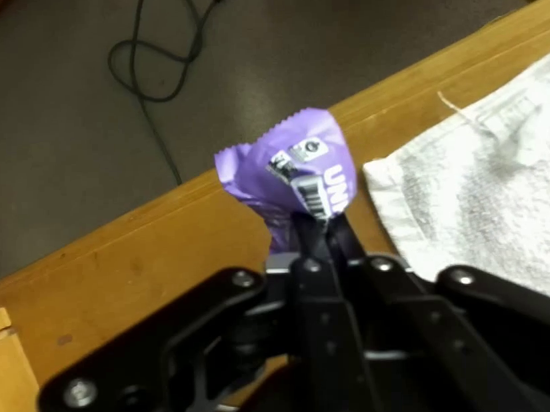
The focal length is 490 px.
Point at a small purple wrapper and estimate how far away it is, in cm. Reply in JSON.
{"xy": [289, 173], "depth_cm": 14.6}
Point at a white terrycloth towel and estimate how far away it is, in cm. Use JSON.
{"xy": [514, 195], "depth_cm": 21.6}
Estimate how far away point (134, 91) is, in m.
1.336
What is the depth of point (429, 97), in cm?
23.1
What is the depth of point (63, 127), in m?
1.496
